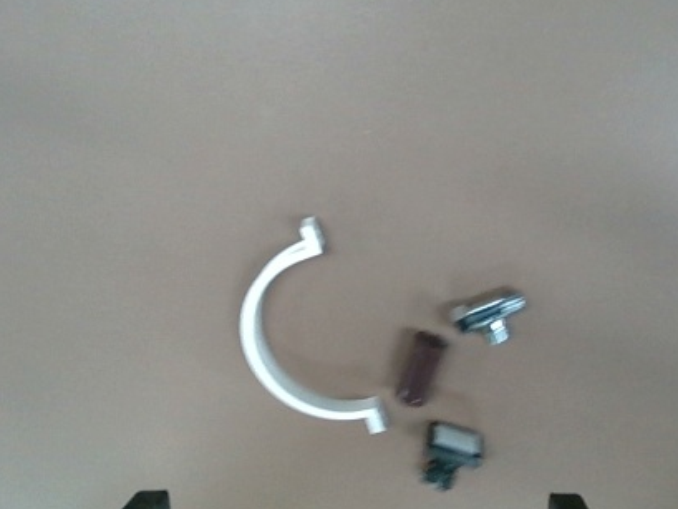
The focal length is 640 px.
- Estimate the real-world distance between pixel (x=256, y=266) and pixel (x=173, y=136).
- 12.4 cm
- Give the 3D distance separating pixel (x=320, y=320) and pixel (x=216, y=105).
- 19.8 cm
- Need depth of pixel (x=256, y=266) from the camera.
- 56.0 cm
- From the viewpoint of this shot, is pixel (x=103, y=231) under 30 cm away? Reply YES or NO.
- NO
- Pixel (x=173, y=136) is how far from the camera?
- 53.7 cm
